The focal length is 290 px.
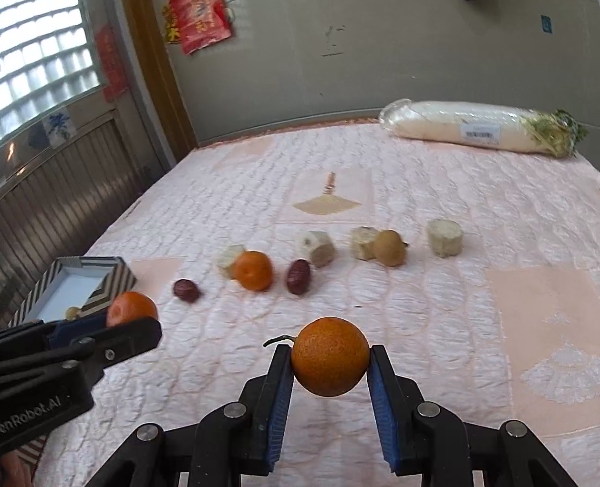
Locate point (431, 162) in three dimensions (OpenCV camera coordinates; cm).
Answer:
(17.2, -11.2, 35.4)

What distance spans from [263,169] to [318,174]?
10.6 cm

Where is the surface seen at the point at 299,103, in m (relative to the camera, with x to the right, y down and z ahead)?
(-0.007, -0.373, 0.719)

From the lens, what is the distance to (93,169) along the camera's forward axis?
0.561 meters

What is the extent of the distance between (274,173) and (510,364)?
385 mm

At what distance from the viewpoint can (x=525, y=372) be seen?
12.2 centimetres

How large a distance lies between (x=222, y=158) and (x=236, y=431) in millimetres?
564

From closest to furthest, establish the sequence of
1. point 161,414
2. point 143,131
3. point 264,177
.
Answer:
point 161,414 < point 264,177 < point 143,131

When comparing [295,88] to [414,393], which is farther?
[295,88]

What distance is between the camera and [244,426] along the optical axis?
6.8 centimetres

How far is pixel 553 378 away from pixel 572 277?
0.099 meters

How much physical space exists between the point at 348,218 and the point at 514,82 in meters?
0.647

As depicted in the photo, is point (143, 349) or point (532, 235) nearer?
point (143, 349)

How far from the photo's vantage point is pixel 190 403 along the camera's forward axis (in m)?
0.164

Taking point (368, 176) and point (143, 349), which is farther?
point (368, 176)

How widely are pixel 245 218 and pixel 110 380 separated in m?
0.226

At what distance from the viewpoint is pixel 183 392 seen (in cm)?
17.2

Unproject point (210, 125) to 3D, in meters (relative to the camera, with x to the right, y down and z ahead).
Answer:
(-0.277, -0.365, 0.820)

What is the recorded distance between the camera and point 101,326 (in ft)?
0.472

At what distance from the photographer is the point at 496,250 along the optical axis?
0.674 feet

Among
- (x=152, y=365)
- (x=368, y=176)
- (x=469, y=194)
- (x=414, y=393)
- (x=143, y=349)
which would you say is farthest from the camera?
(x=368, y=176)

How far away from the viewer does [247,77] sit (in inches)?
27.62

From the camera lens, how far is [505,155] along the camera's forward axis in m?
0.335
